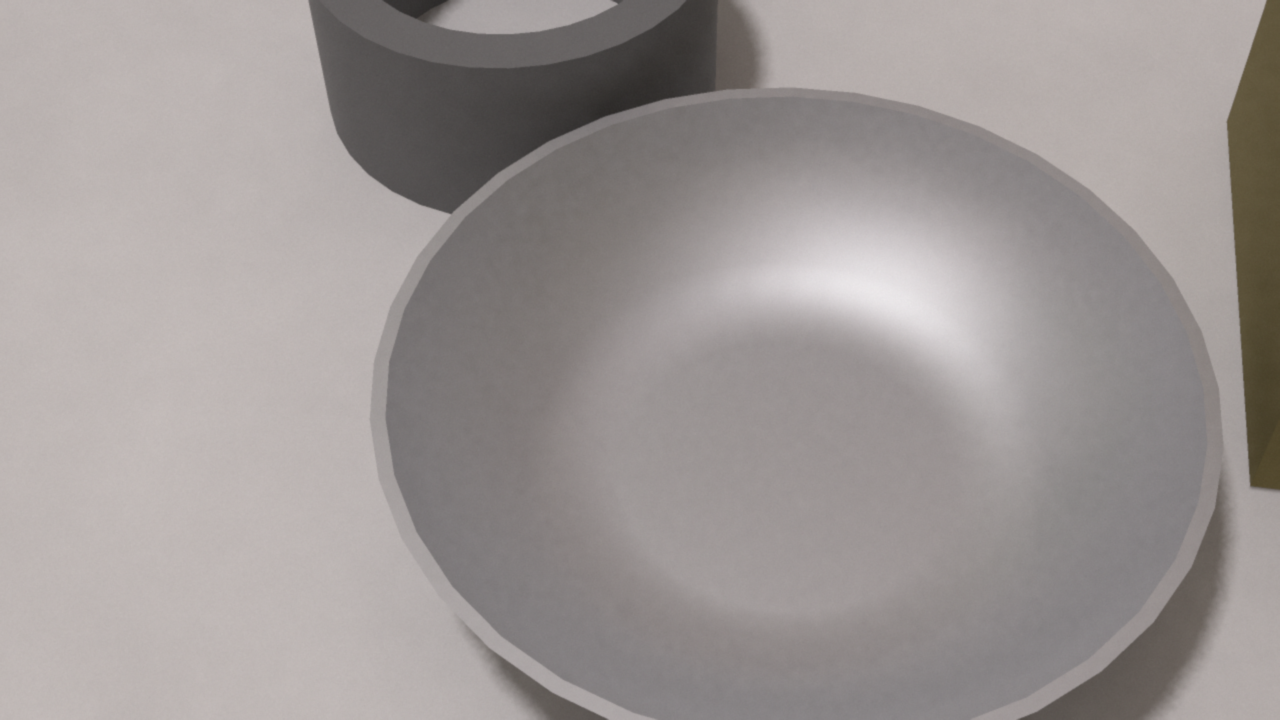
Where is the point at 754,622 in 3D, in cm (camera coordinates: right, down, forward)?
(2.2, 5.1, 35.2)

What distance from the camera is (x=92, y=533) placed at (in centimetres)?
37.2

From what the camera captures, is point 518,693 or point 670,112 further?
point 670,112

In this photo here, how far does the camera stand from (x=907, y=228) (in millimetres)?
400

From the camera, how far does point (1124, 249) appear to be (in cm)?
37.2

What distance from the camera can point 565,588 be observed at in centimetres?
35.1

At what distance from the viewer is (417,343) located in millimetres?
363

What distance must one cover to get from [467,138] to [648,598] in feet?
0.38

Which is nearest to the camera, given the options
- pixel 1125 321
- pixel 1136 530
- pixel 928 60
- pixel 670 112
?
pixel 1136 530

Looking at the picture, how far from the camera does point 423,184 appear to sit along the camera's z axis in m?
0.42

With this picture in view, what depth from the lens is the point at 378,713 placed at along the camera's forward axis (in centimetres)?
34.5

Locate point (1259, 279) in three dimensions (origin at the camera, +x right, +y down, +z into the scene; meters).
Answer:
(0.134, -0.017, 0.388)

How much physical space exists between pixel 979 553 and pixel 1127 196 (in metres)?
0.11

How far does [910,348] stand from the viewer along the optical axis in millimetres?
395

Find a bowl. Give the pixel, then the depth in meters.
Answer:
[796,416], 0.383 meters

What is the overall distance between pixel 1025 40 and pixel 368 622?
9.07 inches

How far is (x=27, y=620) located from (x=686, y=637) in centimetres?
13.2

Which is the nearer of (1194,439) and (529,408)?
(1194,439)
